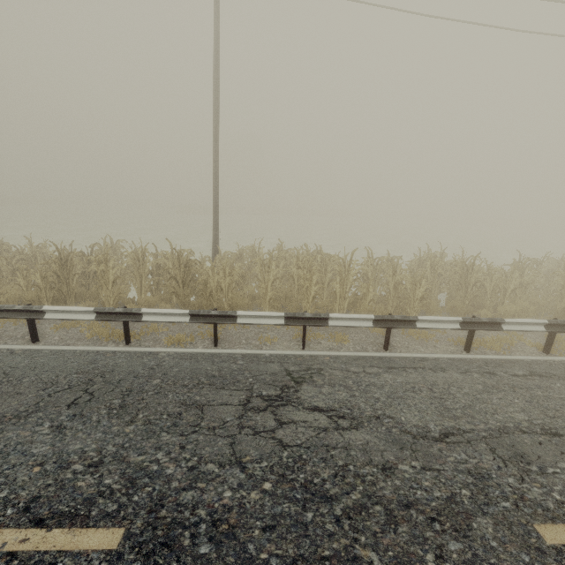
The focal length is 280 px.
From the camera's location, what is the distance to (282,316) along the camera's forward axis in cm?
613

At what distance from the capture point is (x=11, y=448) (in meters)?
3.49

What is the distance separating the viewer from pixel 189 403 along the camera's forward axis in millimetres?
4418

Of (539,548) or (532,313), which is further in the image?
(532,313)

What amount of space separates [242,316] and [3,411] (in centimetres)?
394

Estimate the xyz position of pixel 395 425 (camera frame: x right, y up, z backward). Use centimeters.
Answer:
(167, -210, -417)

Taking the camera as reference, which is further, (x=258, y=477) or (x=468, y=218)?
(x=468, y=218)

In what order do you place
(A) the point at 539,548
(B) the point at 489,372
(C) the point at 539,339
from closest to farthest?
(A) the point at 539,548
(B) the point at 489,372
(C) the point at 539,339

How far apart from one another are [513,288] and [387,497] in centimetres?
1037

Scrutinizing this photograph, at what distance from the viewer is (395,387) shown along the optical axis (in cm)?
507

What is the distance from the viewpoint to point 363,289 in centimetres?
838

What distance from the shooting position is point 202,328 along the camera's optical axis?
7.50m

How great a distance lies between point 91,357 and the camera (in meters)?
5.62

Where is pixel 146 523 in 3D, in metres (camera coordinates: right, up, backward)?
(-1.32, -2.36, -2.76)

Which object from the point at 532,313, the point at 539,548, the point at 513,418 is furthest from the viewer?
the point at 532,313

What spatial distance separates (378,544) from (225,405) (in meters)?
2.56

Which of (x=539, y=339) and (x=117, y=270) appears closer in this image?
(x=539, y=339)

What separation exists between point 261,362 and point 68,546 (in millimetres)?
3612

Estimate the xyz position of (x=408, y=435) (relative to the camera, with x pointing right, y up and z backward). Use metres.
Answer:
(1.77, -2.16, -3.98)
